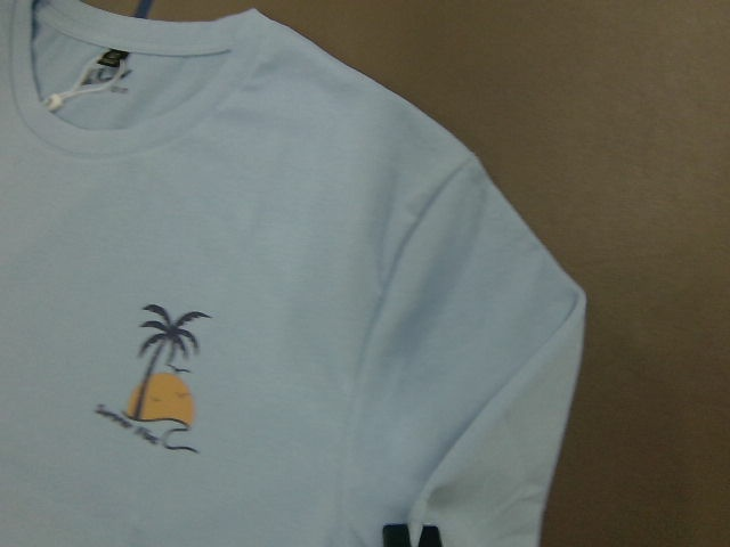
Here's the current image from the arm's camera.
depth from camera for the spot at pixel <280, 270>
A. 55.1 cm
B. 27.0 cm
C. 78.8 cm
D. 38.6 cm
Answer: B
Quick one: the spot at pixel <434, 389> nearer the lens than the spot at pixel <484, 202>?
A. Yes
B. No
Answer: A
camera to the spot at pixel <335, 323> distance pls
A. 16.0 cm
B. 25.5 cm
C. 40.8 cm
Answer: B
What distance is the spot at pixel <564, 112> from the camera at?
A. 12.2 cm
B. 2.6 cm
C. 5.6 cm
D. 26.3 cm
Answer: D
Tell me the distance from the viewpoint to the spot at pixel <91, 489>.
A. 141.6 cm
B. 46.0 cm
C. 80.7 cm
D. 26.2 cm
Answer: D
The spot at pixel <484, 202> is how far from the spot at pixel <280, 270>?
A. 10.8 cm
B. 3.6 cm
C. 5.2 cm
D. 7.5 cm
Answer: A
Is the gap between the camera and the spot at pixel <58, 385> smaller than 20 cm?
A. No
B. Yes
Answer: A
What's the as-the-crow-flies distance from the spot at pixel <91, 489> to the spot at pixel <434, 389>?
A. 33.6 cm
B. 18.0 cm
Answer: B
